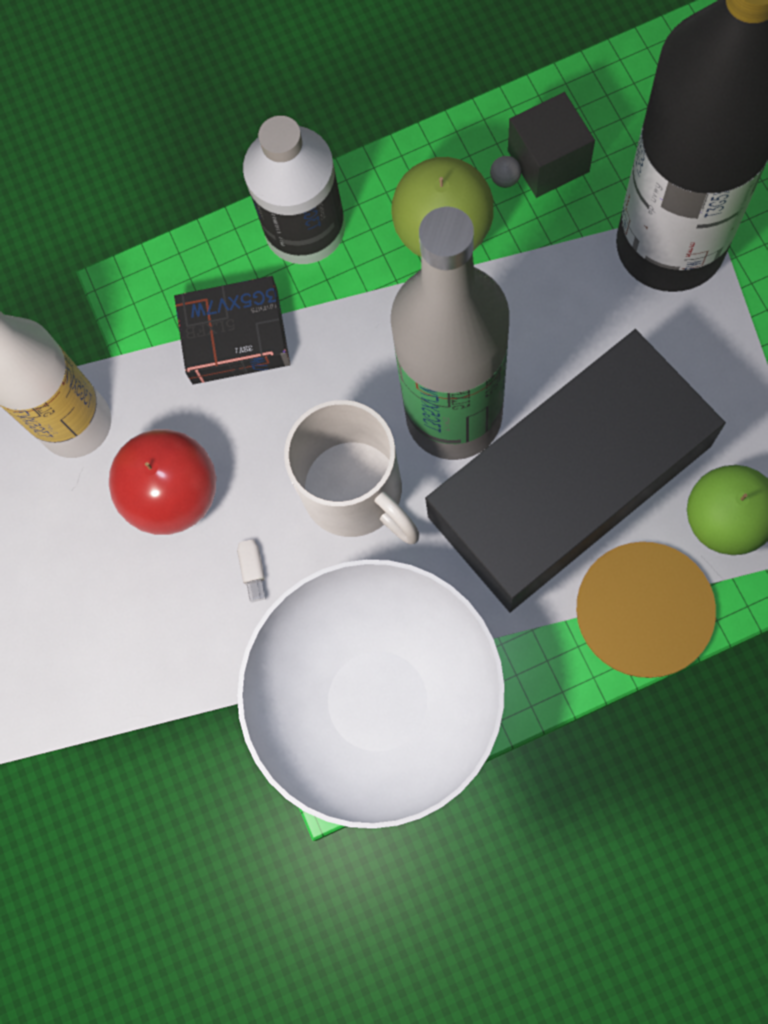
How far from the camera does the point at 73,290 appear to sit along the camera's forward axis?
176.1 centimetres

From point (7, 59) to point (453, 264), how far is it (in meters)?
1.451

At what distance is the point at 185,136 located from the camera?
181.3 cm

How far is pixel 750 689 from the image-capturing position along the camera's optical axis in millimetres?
1553

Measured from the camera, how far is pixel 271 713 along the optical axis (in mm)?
877

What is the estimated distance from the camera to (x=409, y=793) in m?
0.861

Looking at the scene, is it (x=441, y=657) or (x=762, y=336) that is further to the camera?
(x=762, y=336)

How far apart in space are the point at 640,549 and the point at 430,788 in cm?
23.8

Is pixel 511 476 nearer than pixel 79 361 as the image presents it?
Yes

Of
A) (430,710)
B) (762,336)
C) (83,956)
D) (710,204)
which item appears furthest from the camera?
(83,956)

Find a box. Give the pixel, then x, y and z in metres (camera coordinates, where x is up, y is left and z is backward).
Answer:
[573,469], at (0.031, -0.136, -0.880)

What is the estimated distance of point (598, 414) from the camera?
889 mm

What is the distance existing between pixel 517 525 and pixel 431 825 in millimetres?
770

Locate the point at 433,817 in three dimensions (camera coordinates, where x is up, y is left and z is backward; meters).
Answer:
(-0.384, -0.062, -1.540)

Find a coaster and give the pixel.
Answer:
[645, 609]

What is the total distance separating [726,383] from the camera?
3.116 ft

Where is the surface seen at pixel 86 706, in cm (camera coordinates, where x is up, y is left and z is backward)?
(-14.6, 22.4, -92.0)

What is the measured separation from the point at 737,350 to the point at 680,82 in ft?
0.880

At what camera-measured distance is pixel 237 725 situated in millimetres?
1587
